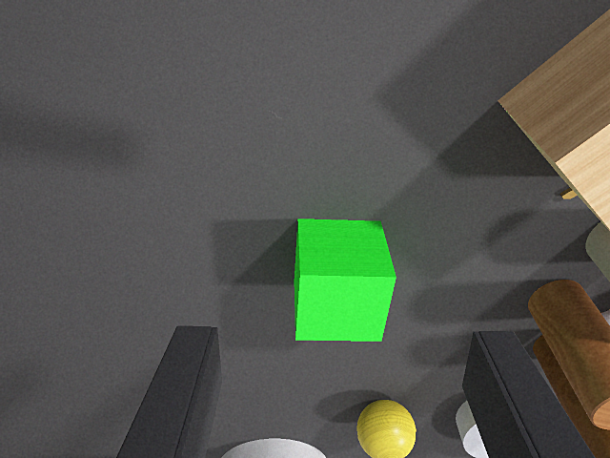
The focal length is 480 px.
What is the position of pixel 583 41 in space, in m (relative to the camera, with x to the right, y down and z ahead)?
(0.111, -0.074, 0.192)

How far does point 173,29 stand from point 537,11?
0.472 feet

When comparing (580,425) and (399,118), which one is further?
(580,425)

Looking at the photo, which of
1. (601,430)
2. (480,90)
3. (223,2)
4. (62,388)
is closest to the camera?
(223,2)

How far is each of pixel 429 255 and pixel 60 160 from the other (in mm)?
191

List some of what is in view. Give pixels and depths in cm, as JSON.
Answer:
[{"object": "cylinder", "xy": [577, 343], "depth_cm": 24.6}, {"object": "cube", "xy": [341, 281], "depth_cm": 21.5}, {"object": "ball", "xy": [386, 429], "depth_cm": 31.2}]

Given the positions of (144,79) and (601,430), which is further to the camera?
(601,430)

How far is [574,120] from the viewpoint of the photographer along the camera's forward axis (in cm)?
17.2

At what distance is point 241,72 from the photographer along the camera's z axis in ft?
0.660

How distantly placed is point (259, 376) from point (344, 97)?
19.8 centimetres

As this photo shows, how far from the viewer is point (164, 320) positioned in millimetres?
287

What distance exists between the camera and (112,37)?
0.627ft

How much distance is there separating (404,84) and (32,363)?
27.9 centimetres

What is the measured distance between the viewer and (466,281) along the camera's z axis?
0.277 metres

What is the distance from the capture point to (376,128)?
0.218 m

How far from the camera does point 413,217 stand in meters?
0.248

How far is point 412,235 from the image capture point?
0.838 feet

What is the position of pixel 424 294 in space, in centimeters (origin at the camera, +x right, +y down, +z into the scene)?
(7.0, 3.8, 28.2)
